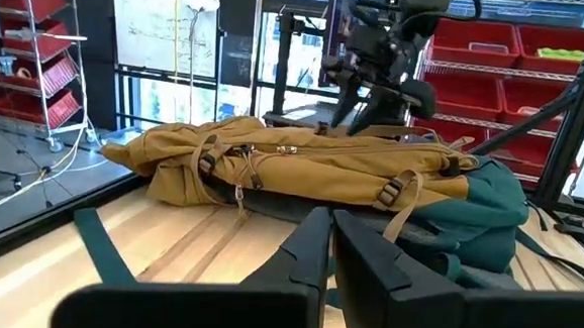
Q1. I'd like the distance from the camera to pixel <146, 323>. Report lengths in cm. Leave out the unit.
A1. 3.5

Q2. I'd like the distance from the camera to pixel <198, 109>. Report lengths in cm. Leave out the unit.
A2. 333.7

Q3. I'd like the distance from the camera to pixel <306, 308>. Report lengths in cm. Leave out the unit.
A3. 3.4

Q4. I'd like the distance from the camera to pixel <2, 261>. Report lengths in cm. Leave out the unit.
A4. 33.0

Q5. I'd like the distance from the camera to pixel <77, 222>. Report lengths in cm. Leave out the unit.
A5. 40.1

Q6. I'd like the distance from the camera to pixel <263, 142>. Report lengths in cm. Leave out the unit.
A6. 44.9

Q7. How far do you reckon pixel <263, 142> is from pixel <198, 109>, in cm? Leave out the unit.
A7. 307.0

